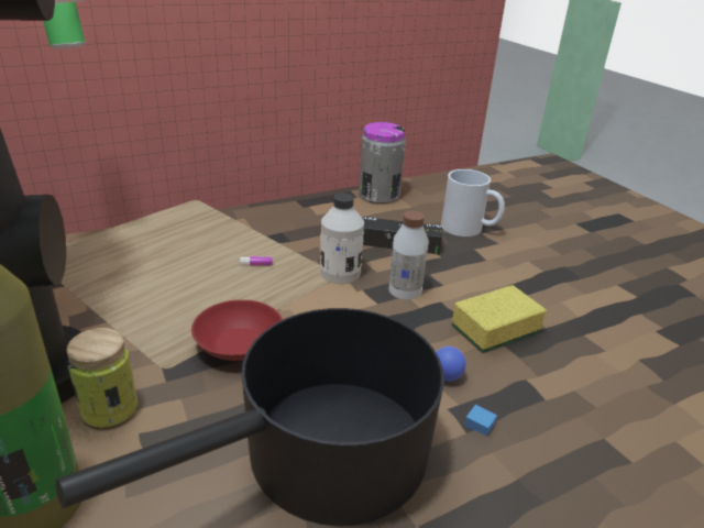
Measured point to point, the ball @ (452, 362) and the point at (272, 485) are 10.5 in apart.
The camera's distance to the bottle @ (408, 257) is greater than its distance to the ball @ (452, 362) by 5.5 in.
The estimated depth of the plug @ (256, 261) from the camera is 37.2 in.
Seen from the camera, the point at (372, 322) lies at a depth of 26.3 in.
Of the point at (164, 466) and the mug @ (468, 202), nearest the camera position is the point at (164, 466).
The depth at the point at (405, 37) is 57.2 in.
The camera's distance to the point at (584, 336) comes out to 32.9 in.
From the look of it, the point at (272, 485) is 22.2 in from the camera.
